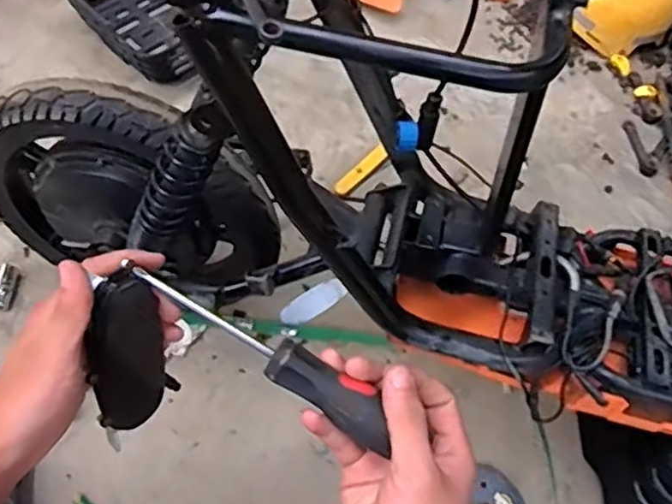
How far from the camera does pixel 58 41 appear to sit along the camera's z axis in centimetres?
128.0

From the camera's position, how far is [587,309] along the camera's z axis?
761mm

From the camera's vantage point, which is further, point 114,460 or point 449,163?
point 449,163

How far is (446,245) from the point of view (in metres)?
0.723

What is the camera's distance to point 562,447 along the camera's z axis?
0.943m

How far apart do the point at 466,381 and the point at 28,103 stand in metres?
0.705

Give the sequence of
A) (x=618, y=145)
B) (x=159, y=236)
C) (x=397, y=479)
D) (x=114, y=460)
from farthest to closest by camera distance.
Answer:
1. (x=618, y=145)
2. (x=114, y=460)
3. (x=159, y=236)
4. (x=397, y=479)

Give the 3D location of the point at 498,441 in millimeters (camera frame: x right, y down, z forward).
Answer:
(226, 267, 957)

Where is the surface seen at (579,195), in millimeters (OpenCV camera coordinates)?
(422, -98, 1203)

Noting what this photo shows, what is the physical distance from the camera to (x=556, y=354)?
731 millimetres

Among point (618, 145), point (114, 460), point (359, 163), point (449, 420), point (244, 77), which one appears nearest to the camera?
point (449, 420)

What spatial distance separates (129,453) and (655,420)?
64.0 cm

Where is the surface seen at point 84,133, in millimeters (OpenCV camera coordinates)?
(-264, -123, 686)

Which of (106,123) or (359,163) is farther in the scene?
(359,163)

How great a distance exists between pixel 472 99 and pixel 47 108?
33.69 inches

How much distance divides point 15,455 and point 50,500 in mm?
542

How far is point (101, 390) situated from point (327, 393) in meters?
0.153

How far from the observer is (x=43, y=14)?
130.8 cm

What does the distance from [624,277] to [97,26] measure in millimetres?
977

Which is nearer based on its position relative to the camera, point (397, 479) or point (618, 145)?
point (397, 479)

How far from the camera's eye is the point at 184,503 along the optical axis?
86.5 centimetres

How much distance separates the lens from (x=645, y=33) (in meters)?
1.350

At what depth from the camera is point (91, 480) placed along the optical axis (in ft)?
2.810
